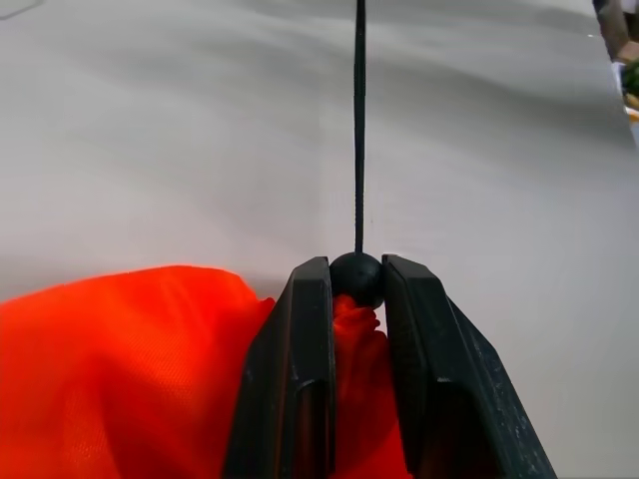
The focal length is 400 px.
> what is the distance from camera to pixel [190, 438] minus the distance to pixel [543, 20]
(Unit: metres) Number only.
-0.262
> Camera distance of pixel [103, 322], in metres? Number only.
0.091
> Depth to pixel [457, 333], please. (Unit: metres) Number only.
0.067
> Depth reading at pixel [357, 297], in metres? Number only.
0.095
